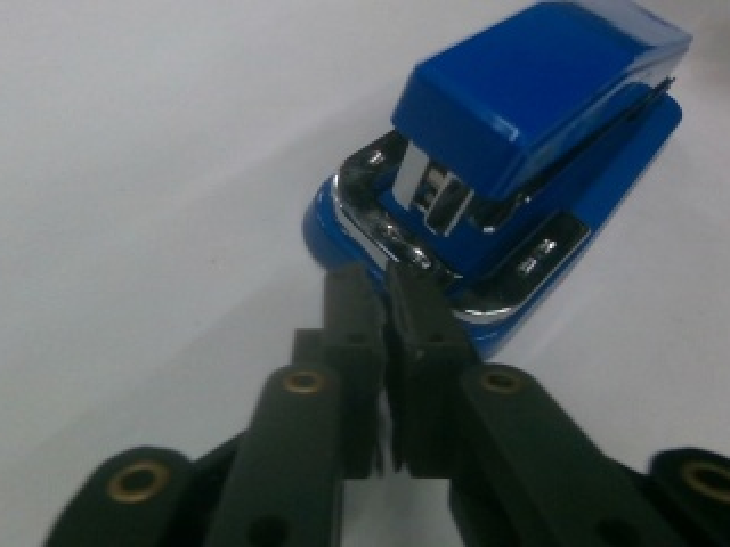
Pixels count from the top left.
Query: Give me the range from the camera to the point at (548, 190). Tell me briefly.
Result: Maybe 12.2 centimetres.
Query: how far away is the point at (653, 247) from the camera in this shot
Tell me briefly.
Result: Approximately 15.0 centimetres.
Query: Would you say the stapler at (528, 103) or the point at (199, 144) is farther from the camera? Answer in a sentence.
Result: I'd go with the point at (199, 144).
Query: Could you estimate how far the point at (409, 85) is from the camera? Tell me briefly.
Result: Looks like 8.4 centimetres.
Query: distance camera the point at (1, 210)
Tell me briefly.
Result: Somewhere near 10.8 centimetres.
Query: From this vantage point, how far off is the point at (548, 336)? Tell me briefly.
Result: Maybe 12.5 centimetres.
